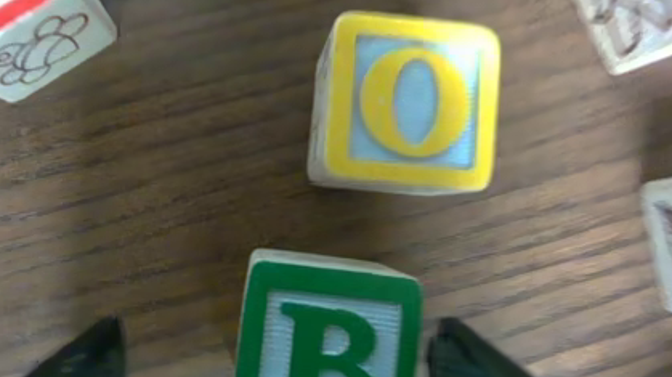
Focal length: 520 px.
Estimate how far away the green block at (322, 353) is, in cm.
8.9
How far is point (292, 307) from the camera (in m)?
0.088
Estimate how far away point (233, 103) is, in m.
0.122
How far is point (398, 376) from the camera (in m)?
0.088
